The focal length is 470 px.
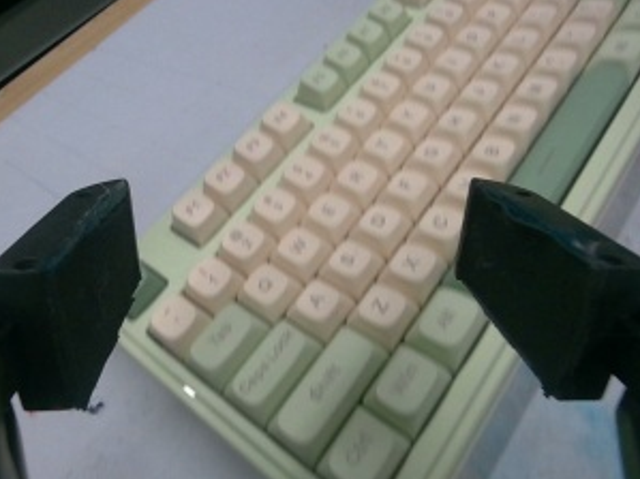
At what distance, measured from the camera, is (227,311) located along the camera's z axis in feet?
0.516

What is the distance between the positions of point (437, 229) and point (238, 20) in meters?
0.260

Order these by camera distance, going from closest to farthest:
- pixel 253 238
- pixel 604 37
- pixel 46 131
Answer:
pixel 253 238 < pixel 604 37 < pixel 46 131

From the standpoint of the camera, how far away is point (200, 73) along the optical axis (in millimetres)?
310

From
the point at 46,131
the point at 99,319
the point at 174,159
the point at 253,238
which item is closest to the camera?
the point at 99,319

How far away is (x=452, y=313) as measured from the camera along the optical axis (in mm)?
147

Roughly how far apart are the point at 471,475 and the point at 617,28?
190 mm

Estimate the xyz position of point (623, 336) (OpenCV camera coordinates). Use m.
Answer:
(0.048, 0.015, 0.078)

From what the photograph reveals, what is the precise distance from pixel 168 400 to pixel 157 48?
277 millimetres

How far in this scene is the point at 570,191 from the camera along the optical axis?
174 millimetres

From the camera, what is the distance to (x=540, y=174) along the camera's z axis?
17.0 cm

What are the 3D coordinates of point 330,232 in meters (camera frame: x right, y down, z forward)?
(0.004, -0.003, 0.172)

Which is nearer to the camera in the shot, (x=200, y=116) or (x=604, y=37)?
(x=604, y=37)

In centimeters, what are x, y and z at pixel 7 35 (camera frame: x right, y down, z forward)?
(-95.9, -63.0, 133.2)

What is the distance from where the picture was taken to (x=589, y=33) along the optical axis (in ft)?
0.673

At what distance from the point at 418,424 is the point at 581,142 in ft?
0.382

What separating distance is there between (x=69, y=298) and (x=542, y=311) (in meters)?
0.081

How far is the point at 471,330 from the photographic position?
0.144 metres

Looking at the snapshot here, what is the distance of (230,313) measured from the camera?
0.157 metres

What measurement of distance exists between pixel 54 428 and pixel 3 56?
1.589 metres

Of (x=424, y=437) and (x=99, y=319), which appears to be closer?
(x=99, y=319)

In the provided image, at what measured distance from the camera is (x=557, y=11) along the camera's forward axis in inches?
8.63
